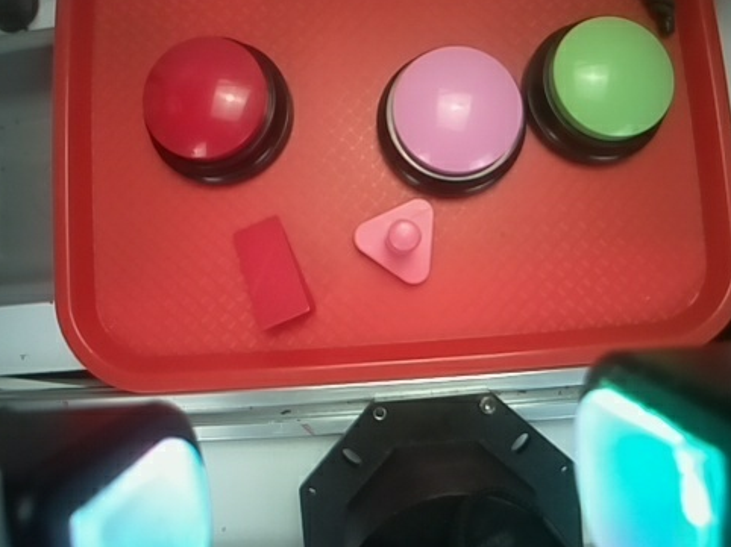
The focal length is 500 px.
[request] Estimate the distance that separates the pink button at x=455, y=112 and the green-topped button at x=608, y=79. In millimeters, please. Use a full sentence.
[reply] Between the pink button at x=455, y=112 and the green-topped button at x=608, y=79, the distance is 89 millimeters.
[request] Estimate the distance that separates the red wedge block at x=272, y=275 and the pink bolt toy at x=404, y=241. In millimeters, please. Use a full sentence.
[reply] Between the red wedge block at x=272, y=275 and the pink bolt toy at x=404, y=241, the distance is 79 millimeters.
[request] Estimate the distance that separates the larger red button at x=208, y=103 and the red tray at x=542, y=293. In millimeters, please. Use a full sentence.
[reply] Between the larger red button at x=208, y=103 and the red tray at x=542, y=293, the distance is 220 millimeters.
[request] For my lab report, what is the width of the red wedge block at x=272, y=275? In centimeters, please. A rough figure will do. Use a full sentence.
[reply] The red wedge block at x=272, y=275 measures 3 centimeters across.
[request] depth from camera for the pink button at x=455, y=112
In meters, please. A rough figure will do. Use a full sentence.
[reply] Relative to the camera, the pink button at x=455, y=112 sits at a depth of 0.28 meters.
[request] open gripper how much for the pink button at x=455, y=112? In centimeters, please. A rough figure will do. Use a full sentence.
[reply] Side to side, the width of the pink button at x=455, y=112 is about 8 centimeters.
